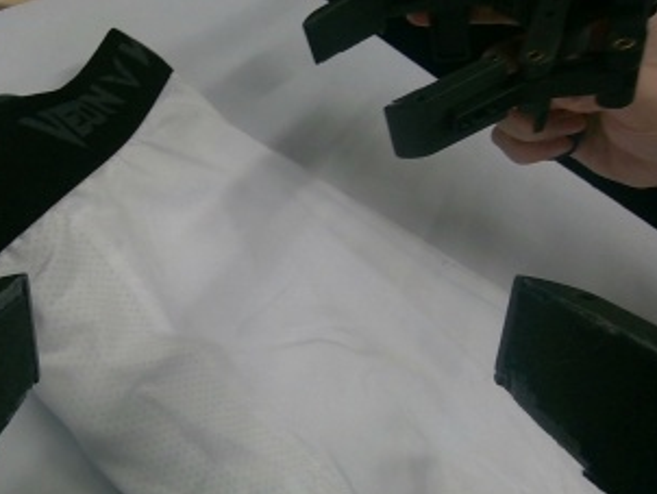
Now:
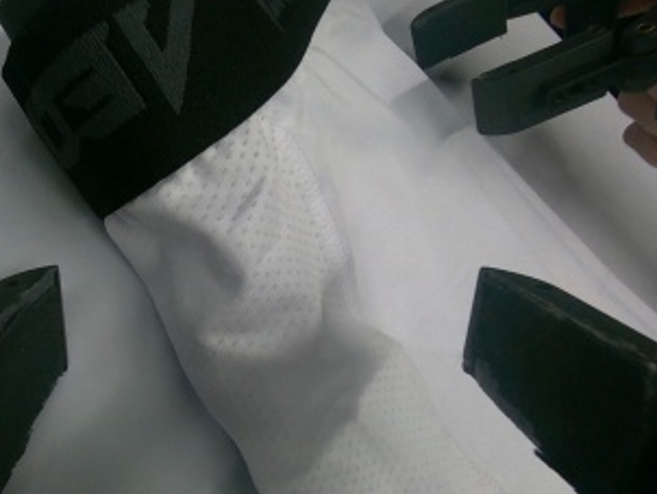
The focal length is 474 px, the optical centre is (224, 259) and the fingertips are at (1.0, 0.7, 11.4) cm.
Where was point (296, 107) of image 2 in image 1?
[95, 197]
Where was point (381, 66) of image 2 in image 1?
[210, 137]
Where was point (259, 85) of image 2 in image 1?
[50, 194]
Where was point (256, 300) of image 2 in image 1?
[55, 329]
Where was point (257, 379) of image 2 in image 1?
[69, 381]
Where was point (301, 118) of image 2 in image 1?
[100, 204]
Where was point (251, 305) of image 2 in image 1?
[52, 333]
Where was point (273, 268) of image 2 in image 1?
[63, 307]
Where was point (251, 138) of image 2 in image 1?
[43, 228]
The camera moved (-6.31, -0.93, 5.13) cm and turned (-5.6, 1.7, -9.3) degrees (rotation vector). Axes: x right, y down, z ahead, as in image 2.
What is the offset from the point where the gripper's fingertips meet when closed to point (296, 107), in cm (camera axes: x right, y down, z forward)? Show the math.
Match in image 1: (95, 197)
Lens distortion: small
With the camera's turn undone = (95, 197) rotated by (5.6, -1.7, 9.3) degrees = (93, 127)
Parallax in x = 93 - 296 = -203 px
Pixels from centre = 93 - 224 = -131 px
Depth = (focal length * move right - pixels from centre * move ahead) / parallax = (474 * (-6.31) - (-131) * 5.13) / (-203) = (-2990.94 - (-672.03)) / (-203) = -2318.91 / (-203) = 11.4 cm
Right of the camera = (x - centre x) * depth / focal length = (296 - 224) * 11.4 / 474 = 1.7 cm
Down from the camera = (y - centre y) * depth / focal length = (107 - 259) * 11.4 / 474 = -3.7 cm
Offset = (right, down, depth) - fingertips = (1.7, -3.7, 11.4) - (1.0, 0.7, 11.4) = (0.7, -4.4, 0.0) cm
If I closed now, would that point be between the fingertips? no
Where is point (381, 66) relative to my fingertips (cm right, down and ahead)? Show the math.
Match in image 1: (210, 137)
Lens distortion: small
With the camera's turn undone = (210, 137) rotated by (5.6, -1.7, 9.3) degrees = (220, 84)
Parallax in x = 220 - 381 = -161 px
Pixels from centre = 220 - 224 = -4 px
Depth = (focal length * move right - pixels from centre * move ahead) / parallax = (474 * (-6.31) - (-4) * 5.13) / (-161) = (-2990.94 - (-20.52)) / (-161) = -2970.42 / (-161) = 18.4 cm
Right of the camera ≈ 6.2 cm
Down from the camera ≈ -7.6 cm
Offset = (right, down, depth) - fingertips = (6.2, -7.6, 18.4) - (1.0, 0.7, 11.4) = (5.2, -8.3, 7.0) cm
If I closed now, would that point be between the fingertips? no
